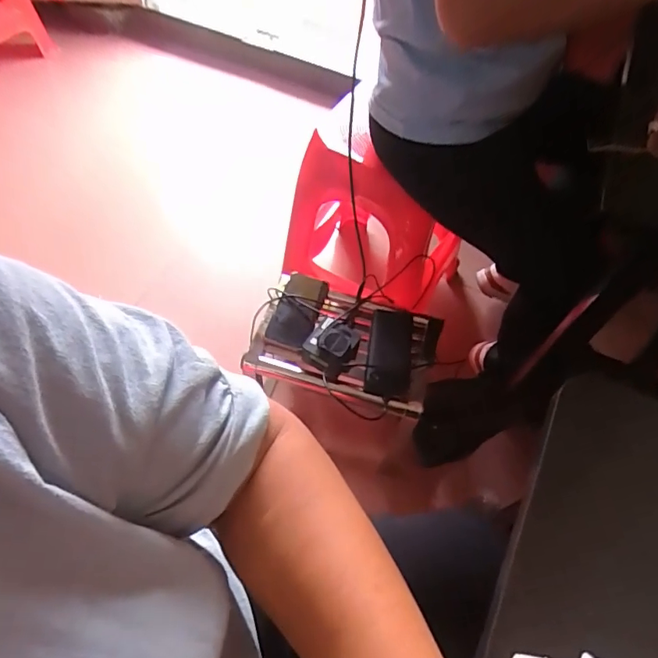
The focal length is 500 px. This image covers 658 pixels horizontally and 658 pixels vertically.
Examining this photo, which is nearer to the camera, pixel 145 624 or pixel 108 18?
pixel 145 624

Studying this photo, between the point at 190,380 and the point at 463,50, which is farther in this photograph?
the point at 463,50

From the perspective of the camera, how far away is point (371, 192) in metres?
0.940

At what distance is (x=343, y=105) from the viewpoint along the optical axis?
5.178 ft

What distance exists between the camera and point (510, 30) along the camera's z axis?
609mm

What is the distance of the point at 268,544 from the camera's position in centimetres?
26.3

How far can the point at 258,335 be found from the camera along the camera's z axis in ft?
2.824

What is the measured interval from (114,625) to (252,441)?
10.8cm

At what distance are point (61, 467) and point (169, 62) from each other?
6.294 feet

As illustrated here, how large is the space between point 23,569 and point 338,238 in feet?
4.981

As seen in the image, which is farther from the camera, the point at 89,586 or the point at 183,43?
the point at 183,43

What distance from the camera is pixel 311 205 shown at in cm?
103.8

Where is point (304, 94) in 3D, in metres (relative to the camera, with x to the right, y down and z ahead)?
(-0.084, -0.810, 1.746)

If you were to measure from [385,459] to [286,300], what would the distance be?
0.406 m

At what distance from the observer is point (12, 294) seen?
0.185m

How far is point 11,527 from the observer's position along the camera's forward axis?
16.6cm

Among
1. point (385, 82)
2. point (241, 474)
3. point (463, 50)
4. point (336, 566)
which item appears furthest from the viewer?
point (385, 82)

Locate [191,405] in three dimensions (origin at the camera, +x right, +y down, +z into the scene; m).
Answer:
(-0.068, 0.038, 0.244)

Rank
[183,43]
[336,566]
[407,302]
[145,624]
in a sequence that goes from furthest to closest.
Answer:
[183,43] → [407,302] → [336,566] → [145,624]

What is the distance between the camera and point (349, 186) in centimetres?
93.7

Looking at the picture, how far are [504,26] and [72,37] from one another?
5.293 feet

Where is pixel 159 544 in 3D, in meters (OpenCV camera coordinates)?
(-0.078, 0.100, 0.226)

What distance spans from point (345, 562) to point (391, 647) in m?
0.043
